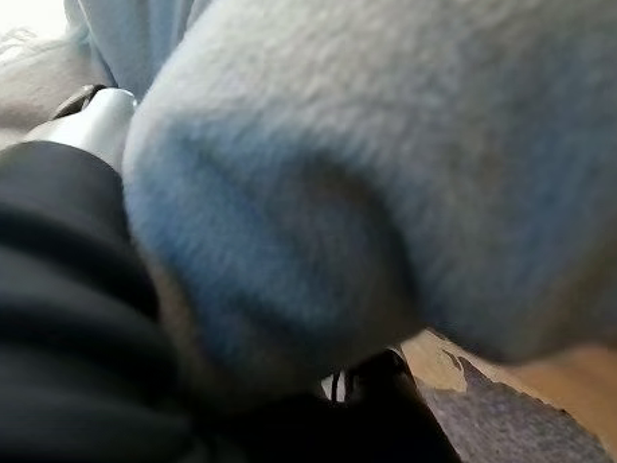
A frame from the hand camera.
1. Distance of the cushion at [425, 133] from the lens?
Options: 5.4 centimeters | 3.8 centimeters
5.4 centimeters
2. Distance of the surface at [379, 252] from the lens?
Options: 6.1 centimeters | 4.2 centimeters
6.1 centimeters
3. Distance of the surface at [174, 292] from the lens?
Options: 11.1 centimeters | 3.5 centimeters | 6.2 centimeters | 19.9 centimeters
6.2 centimeters
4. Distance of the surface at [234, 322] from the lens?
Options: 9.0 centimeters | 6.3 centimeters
6.3 centimeters
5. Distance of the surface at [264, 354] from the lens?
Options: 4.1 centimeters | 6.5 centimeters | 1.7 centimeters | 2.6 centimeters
6.5 centimeters
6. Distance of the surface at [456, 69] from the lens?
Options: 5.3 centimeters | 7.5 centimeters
5.3 centimeters
